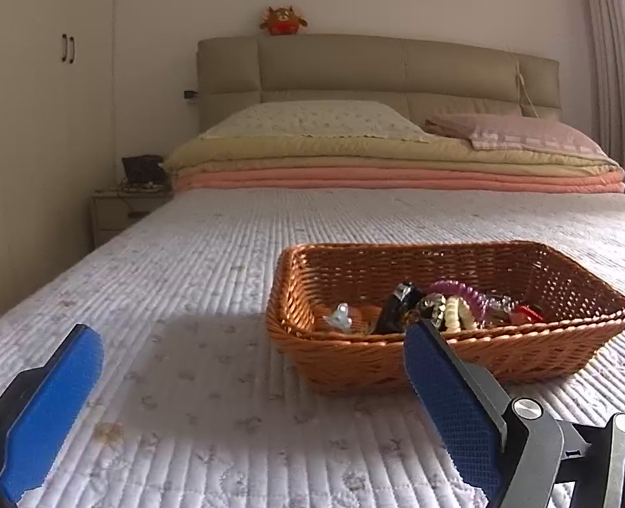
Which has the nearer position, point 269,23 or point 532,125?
point 532,125

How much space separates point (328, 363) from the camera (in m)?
0.243

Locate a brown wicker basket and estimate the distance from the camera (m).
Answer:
(573,289), 0.318 m

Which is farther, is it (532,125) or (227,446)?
(532,125)

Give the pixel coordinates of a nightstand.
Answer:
(125, 214)

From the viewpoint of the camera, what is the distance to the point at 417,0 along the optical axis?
172.2cm

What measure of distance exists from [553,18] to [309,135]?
186.5cm

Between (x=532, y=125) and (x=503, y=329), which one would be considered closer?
(x=503, y=329)

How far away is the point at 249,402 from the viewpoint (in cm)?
25.8

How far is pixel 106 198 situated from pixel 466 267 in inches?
64.84

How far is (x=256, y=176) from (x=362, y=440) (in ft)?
3.391

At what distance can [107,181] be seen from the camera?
1818mm

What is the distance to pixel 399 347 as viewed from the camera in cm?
22.0

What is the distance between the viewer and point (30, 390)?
7.1 cm

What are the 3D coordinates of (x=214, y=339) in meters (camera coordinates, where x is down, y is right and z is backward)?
(0.075, -0.084, -0.338)

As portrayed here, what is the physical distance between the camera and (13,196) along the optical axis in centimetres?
108.0

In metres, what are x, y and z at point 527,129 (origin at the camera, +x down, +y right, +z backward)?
(-0.431, 0.812, -1.279)

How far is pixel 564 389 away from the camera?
0.255 metres

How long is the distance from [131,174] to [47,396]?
2.040m
